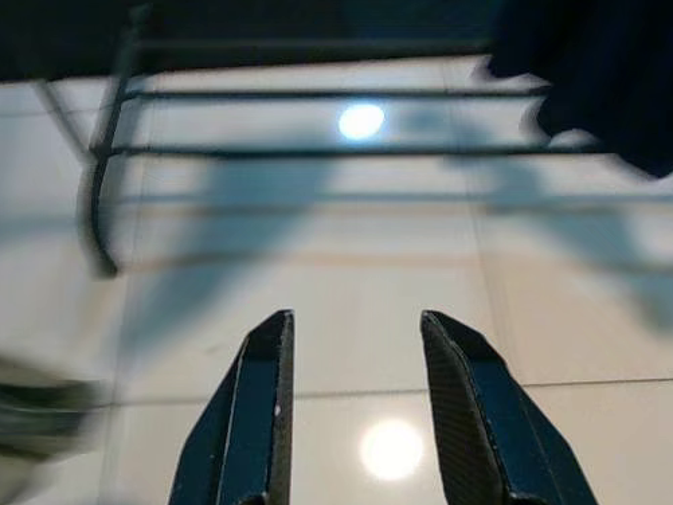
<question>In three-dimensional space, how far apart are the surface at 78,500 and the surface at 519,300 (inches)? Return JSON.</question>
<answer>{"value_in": 24.7}</answer>
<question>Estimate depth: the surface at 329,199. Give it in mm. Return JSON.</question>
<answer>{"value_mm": 836}</answer>
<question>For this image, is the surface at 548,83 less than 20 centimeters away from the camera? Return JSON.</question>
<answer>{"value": false}</answer>
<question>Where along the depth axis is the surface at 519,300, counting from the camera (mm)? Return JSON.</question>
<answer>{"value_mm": 782}</answer>
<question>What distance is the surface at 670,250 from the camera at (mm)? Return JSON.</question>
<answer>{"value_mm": 850}</answer>
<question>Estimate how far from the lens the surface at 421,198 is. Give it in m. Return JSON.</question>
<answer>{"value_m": 0.842}</answer>
